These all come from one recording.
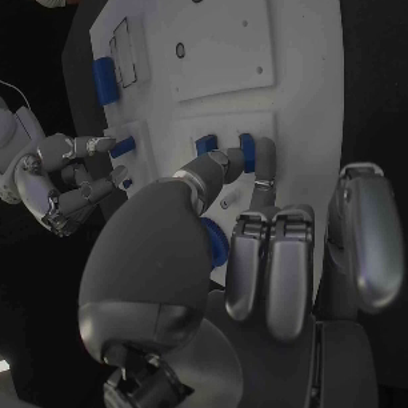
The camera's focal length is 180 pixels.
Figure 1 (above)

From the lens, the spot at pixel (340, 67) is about 0.081 m away.
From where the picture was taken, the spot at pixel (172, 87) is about 0.169 m away.
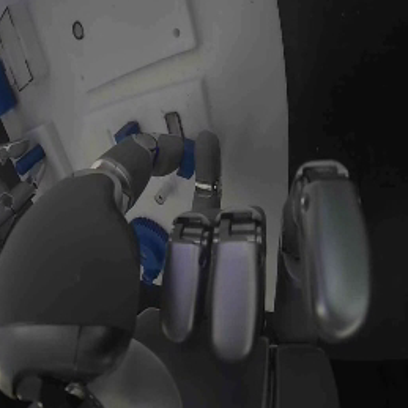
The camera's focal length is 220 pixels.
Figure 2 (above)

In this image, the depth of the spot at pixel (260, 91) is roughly 0.123 m.
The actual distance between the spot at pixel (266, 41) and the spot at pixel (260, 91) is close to 0.025 m.
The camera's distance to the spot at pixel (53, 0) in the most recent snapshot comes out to 0.108 m.
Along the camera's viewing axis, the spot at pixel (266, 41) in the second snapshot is 0.106 m out.
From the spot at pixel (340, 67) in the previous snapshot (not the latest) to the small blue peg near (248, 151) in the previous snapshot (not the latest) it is 0.083 m.
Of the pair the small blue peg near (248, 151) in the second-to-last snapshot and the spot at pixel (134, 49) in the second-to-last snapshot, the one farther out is the spot at pixel (134, 49) in the second-to-last snapshot.
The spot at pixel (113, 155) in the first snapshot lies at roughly 0.233 m from the camera.
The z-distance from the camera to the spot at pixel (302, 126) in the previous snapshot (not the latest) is 0.115 m.
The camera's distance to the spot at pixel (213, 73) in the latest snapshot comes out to 0.125 m.
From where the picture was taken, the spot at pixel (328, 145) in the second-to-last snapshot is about 0.108 m away.
